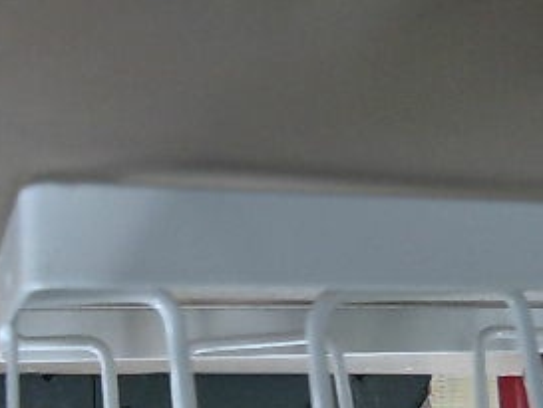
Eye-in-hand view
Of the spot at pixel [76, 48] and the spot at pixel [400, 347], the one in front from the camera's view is the spot at pixel [76, 48].
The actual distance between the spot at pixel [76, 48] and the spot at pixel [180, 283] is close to 4.5 centimetres.
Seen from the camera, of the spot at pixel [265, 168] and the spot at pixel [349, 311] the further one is the spot at pixel [349, 311].
